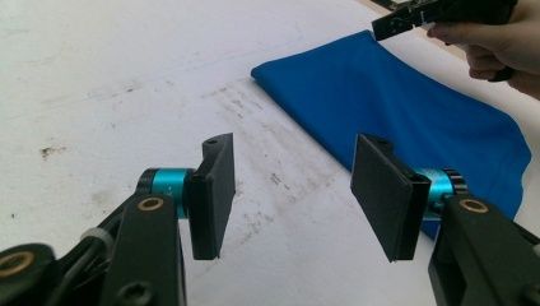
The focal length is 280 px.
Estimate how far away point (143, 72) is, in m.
0.243
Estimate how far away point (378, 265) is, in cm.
16.5
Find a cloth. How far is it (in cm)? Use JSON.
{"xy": [408, 109], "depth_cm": 27.6}
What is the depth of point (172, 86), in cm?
23.8
